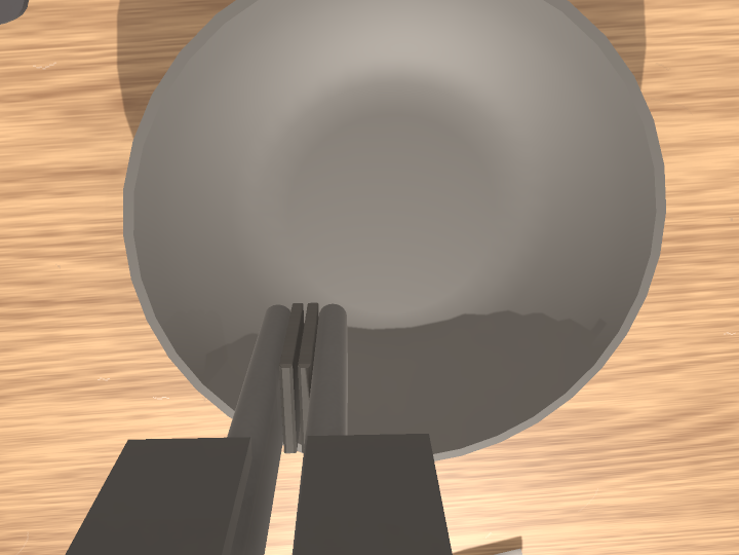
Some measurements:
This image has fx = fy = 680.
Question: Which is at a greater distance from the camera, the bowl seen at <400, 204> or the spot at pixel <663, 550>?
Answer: the spot at pixel <663, 550>

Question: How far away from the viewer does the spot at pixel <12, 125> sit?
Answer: 21.4cm

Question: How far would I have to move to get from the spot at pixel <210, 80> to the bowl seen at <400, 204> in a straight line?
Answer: 7.1cm

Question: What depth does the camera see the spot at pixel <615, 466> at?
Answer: 27.5cm

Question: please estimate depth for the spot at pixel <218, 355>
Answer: 22.4cm

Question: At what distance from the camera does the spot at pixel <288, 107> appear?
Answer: 20.9cm

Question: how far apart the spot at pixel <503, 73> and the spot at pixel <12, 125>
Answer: 15.2cm

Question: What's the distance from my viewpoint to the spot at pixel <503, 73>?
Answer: 20.4cm

